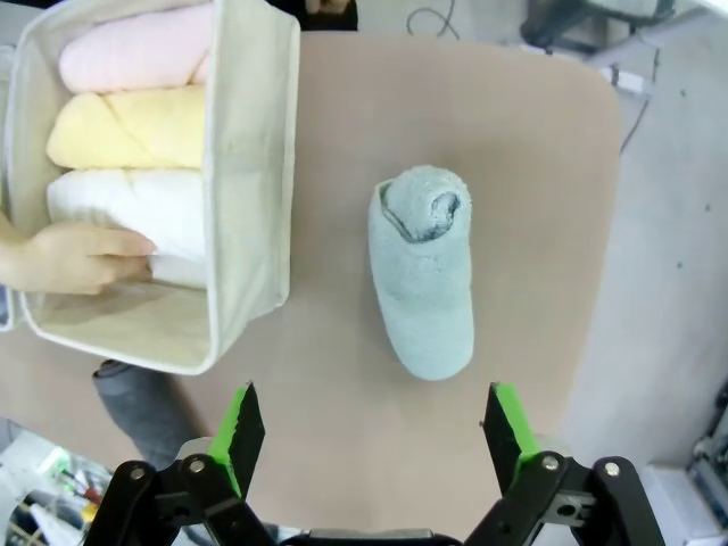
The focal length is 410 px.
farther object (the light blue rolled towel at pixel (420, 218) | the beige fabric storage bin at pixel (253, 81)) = beige fabric storage bin
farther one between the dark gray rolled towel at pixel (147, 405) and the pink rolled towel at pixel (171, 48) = dark gray rolled towel
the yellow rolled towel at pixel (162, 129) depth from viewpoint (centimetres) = 29
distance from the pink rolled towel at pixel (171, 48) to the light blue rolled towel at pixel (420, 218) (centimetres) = 25
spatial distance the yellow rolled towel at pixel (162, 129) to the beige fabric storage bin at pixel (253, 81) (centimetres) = 9
